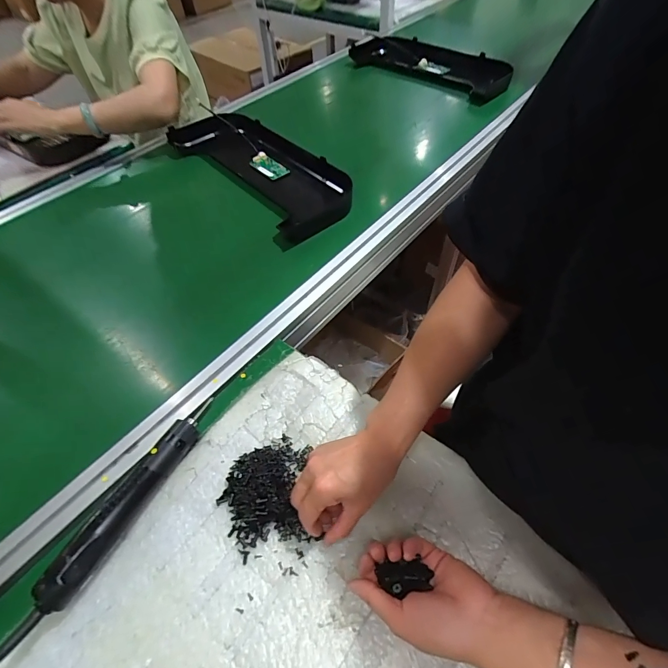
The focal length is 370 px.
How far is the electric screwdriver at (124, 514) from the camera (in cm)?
40.5
